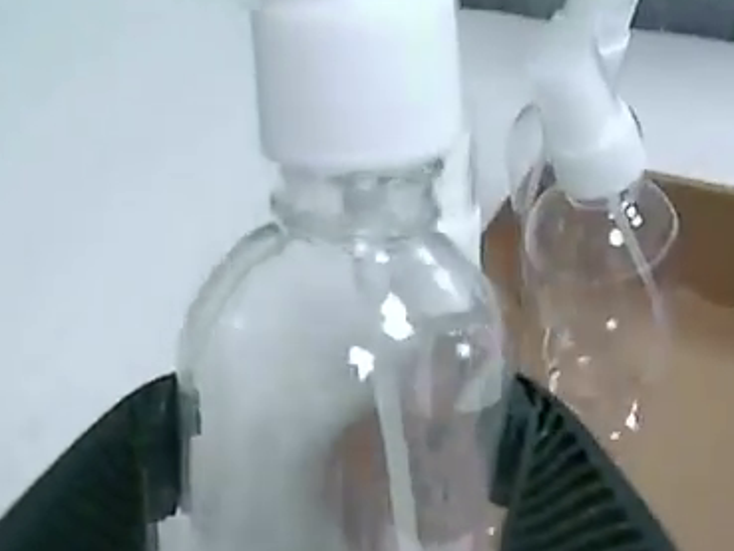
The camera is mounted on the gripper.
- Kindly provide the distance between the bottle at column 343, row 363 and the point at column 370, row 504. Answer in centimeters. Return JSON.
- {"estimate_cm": 2}
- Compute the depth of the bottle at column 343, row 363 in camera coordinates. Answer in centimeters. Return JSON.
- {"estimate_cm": 11}
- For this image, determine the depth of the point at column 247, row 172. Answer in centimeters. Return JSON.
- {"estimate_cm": 42}
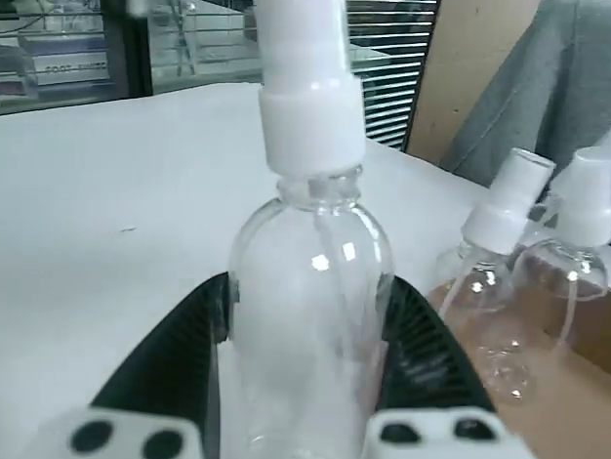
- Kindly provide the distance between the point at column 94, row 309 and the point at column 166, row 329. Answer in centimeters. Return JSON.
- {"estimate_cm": 20}
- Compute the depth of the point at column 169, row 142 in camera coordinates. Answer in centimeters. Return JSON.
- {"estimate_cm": 49}
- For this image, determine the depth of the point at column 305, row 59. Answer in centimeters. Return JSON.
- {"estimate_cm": 9}
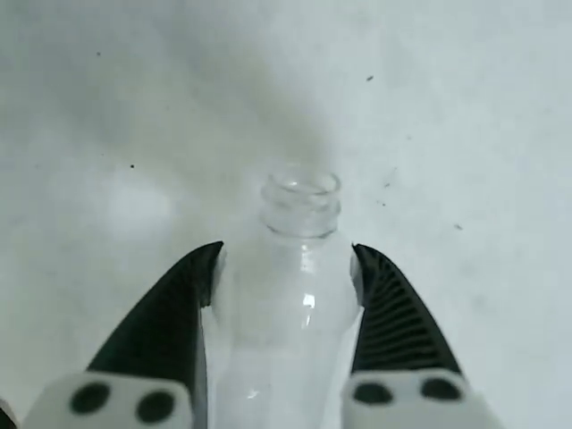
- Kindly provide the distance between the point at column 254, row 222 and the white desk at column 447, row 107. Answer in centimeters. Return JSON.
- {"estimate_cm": 8}
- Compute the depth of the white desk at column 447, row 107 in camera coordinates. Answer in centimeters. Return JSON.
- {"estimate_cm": 13}
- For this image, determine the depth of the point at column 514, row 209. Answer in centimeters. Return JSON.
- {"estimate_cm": 15}
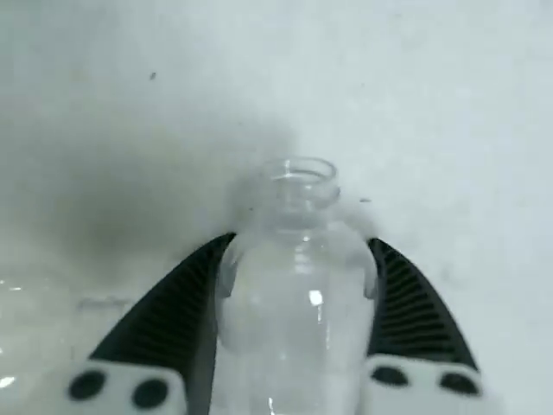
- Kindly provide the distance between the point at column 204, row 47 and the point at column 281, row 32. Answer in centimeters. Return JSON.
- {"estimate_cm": 2}
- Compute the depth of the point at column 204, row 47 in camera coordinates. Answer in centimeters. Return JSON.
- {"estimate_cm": 9}
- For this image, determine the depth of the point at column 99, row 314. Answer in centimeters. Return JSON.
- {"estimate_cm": 12}
